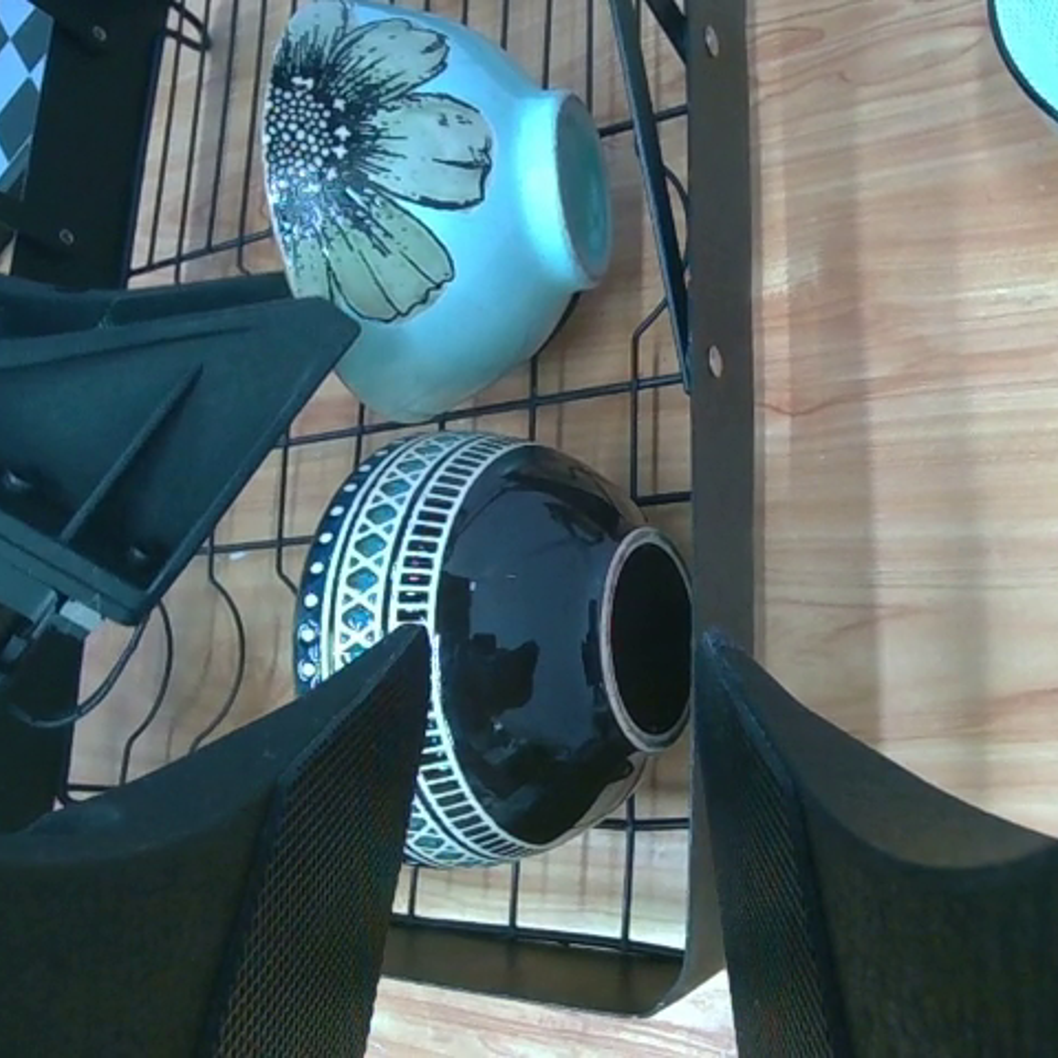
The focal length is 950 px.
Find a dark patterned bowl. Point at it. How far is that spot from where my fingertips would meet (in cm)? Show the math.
Where the fingertips would meet: pixel (559, 648), depth ≈ 14.9 cm
Dark patterned bowl: pixel (532, 640), depth ≈ 19.9 cm
Forward = object depth − fingertip depth = 19.9 − 14.9 = 5.0 cm
Right of the fingertips ≈ -0.8 cm
Down from the fingertips ≈ 0.5 cm
Distance = √(forward² + right² + down²) = √(5.0² + (-0.8)² + 0.5²) = 5.1 cm
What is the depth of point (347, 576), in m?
0.202
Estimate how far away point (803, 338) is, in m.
0.291
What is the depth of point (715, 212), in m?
0.253
